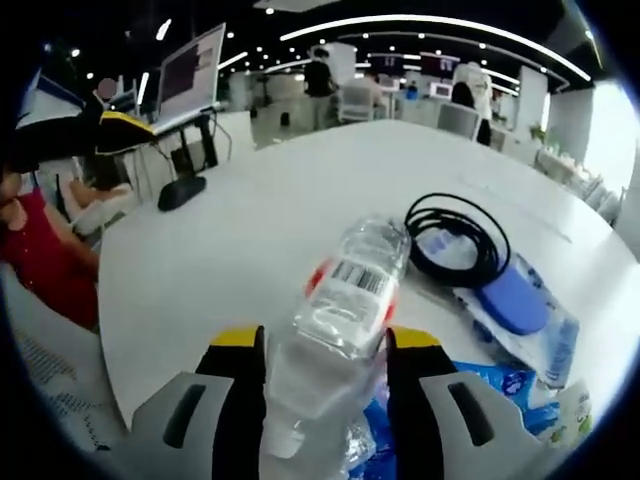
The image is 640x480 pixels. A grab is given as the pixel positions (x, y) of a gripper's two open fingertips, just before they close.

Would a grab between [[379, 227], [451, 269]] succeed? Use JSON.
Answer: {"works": false, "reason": "slips"}

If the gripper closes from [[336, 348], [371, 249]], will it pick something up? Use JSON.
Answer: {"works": false, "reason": "too_narrow"}

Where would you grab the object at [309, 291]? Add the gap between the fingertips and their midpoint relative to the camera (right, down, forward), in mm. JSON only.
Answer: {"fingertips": [[296, 285], [421, 287]], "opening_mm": 89, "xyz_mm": [25, 36, 141]}

